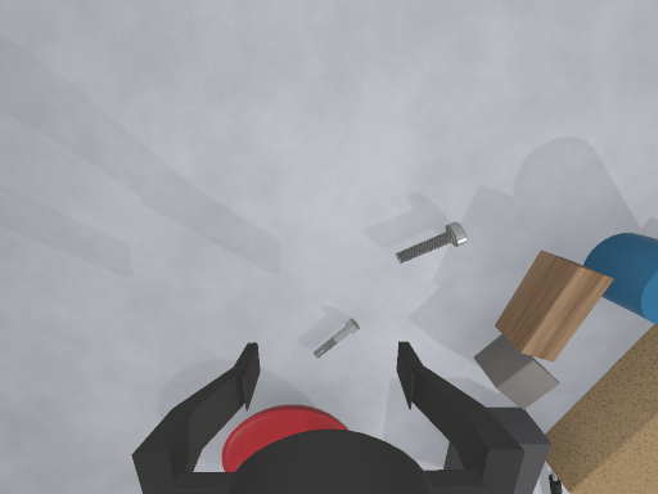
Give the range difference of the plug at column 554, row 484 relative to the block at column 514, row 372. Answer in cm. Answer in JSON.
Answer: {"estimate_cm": 7.0}
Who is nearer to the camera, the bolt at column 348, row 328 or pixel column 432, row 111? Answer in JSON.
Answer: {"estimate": "pixel column 432, row 111"}
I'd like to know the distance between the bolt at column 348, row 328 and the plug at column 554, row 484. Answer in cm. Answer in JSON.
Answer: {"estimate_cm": 26.0}
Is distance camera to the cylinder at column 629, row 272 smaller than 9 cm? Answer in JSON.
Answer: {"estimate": false}
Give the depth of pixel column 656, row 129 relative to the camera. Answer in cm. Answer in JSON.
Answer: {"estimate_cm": 16.1}
